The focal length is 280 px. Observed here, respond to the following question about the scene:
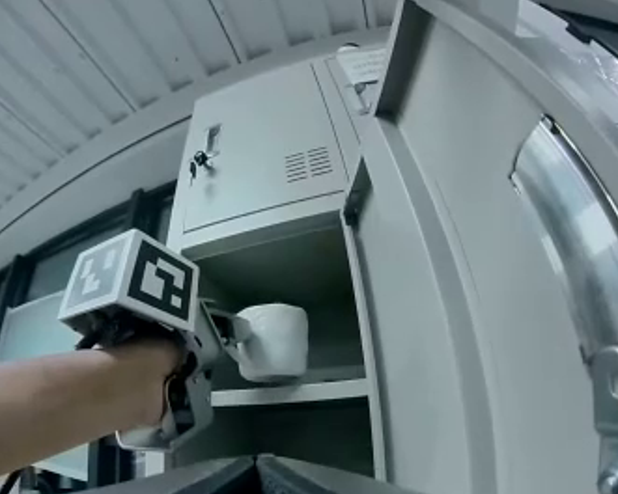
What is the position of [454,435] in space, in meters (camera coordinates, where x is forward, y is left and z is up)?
(0.132, -0.088, -0.101)

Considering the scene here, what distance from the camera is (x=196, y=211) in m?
0.441

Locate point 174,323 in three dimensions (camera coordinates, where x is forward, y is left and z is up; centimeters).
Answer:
(17.3, 9.2, -5.0)

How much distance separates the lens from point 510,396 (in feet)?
0.373

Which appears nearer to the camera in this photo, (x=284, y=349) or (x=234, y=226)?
(x=284, y=349)

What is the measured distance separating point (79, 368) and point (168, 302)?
0.242ft

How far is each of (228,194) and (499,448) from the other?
0.441m

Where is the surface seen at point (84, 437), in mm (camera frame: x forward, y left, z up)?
(110, 135, -110)

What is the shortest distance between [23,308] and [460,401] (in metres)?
2.934

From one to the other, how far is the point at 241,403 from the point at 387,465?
19.4cm

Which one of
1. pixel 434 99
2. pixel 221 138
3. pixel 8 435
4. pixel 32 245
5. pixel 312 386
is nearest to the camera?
pixel 8 435

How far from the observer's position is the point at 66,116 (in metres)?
1.474

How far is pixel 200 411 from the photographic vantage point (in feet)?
0.614

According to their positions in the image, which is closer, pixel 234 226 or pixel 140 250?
pixel 140 250

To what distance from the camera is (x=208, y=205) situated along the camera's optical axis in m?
0.441

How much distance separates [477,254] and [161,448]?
25.4cm

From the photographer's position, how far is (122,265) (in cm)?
16.0

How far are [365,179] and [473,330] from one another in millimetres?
212

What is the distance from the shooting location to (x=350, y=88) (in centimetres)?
53.5

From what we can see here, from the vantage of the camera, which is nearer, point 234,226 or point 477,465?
point 477,465

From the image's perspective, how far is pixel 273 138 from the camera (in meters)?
0.495

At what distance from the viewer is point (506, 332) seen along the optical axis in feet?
0.413

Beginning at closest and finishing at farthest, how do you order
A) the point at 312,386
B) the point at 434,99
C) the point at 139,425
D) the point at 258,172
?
the point at 139,425 < the point at 434,99 < the point at 312,386 < the point at 258,172
